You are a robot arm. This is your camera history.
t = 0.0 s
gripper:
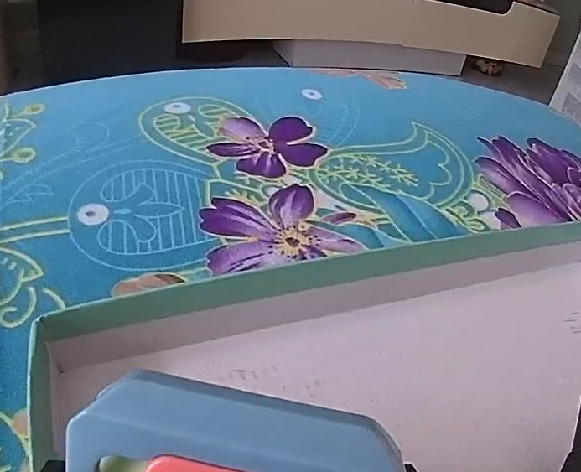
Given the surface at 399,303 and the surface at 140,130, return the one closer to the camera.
the surface at 399,303
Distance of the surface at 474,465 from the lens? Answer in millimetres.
roughly 168 mm
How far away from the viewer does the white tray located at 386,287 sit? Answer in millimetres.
roughly 214 mm
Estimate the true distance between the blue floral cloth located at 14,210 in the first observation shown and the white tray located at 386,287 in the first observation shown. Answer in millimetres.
roughly 178 mm
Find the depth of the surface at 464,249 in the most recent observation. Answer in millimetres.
roughly 223 mm
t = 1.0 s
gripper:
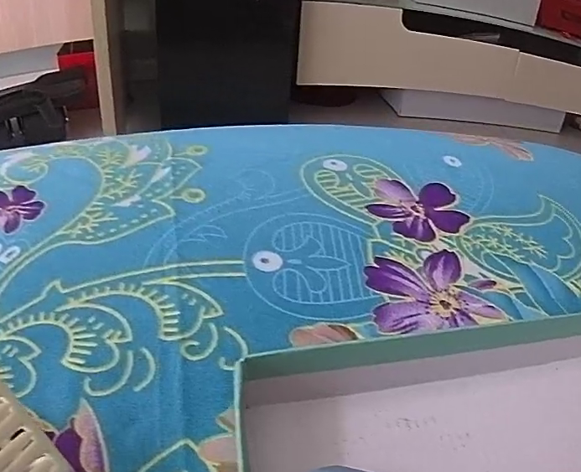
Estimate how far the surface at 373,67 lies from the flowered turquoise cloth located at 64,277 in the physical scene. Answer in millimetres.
roughly 1202 mm
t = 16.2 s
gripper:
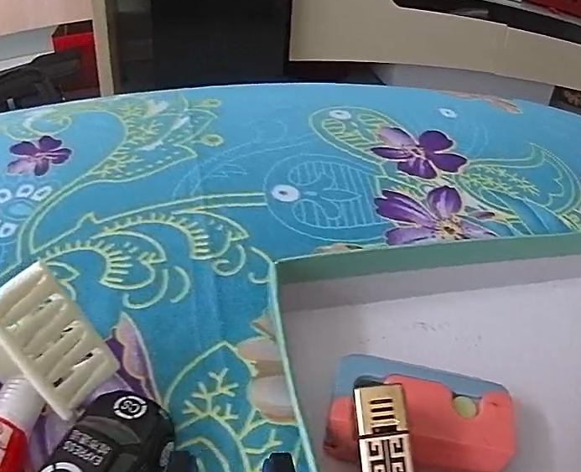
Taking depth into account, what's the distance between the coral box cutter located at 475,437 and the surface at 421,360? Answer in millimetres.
roughly 54 mm
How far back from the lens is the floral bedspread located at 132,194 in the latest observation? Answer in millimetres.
roughly 279 mm
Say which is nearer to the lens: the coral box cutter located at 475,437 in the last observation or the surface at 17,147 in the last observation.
the coral box cutter located at 475,437 in the last observation
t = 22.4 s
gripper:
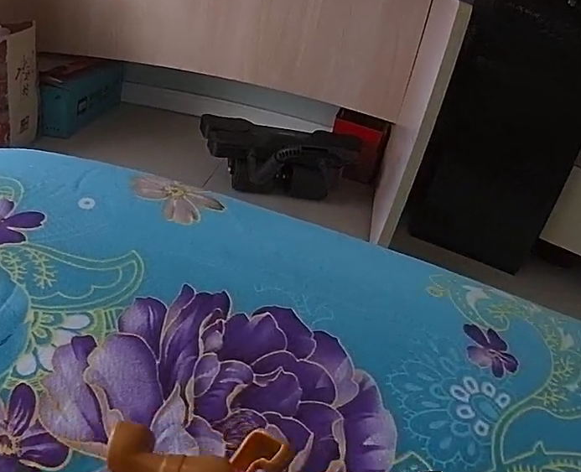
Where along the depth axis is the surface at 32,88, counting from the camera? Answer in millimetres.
roughly 1236 mm
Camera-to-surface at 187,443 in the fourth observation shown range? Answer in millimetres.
roughly 234 mm
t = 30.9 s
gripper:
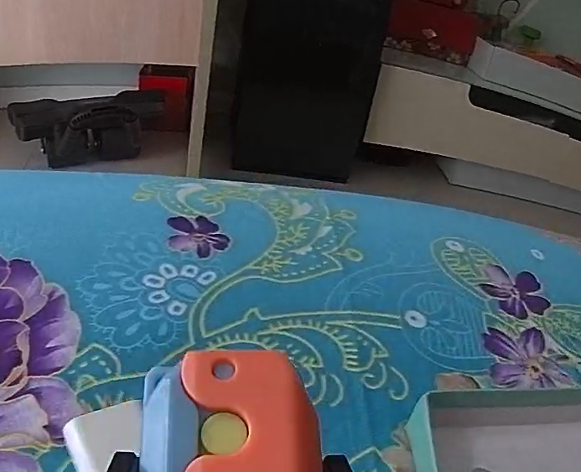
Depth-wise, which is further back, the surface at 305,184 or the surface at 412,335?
the surface at 305,184
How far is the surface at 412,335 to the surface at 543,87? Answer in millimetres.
roughly 1371 mm
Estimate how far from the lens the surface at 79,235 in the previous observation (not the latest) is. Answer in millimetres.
roughly 349 mm
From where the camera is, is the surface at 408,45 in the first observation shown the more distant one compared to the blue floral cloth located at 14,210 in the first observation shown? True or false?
true
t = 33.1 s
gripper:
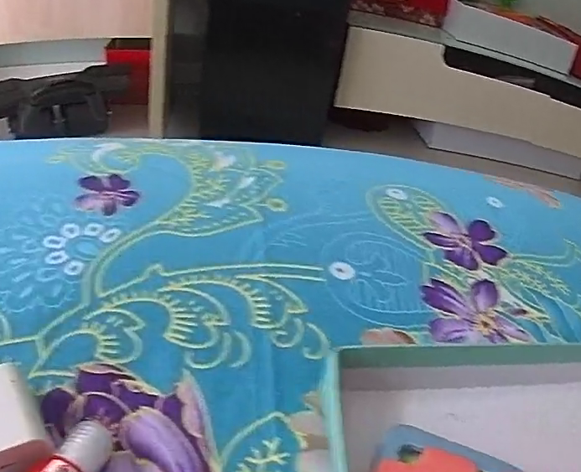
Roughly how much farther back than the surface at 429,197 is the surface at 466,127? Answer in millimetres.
roughly 1037 mm
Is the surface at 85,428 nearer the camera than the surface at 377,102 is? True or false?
true
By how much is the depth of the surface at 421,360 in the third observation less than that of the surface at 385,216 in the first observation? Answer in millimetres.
55 mm
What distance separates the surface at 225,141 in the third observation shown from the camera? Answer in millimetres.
roughly 325 mm
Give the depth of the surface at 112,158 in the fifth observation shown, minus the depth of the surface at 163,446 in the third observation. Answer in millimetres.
1064 mm
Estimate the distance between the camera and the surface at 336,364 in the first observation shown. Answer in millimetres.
roughly 193 mm
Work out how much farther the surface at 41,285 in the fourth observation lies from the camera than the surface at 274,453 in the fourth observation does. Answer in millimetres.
roughly 190 mm
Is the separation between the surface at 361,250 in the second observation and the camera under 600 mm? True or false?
true
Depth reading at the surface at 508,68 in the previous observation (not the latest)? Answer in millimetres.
roughly 1351 mm
